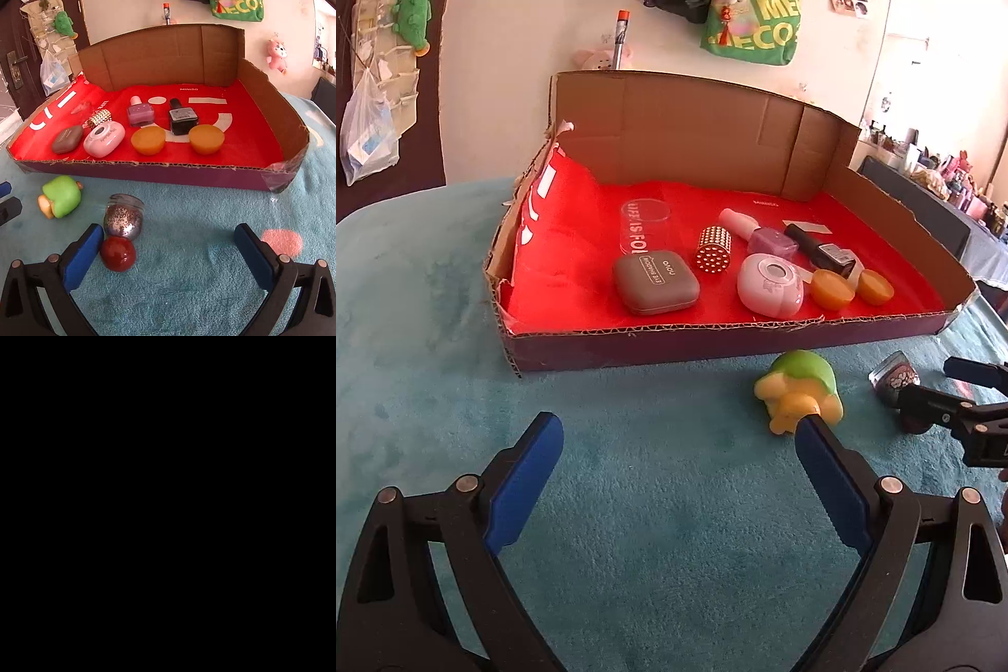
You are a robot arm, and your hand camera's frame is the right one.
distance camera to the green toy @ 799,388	139 mm.
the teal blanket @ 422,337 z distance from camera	154 mm.
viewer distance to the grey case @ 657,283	186 mm.
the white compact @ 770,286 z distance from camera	194 mm.
